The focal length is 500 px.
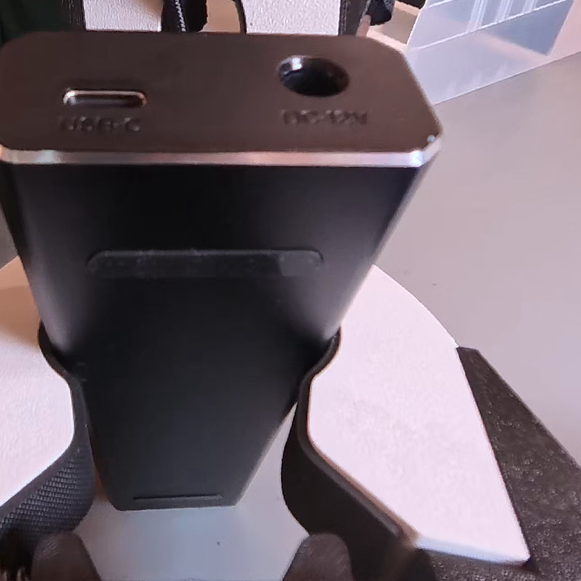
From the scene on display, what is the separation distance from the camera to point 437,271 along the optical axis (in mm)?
278

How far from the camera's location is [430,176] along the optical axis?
0.333 metres

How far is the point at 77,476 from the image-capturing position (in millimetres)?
69

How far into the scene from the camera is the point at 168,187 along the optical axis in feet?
0.171

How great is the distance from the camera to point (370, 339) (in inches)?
3.83

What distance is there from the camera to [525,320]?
259 millimetres

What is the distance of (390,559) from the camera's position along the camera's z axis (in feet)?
0.227
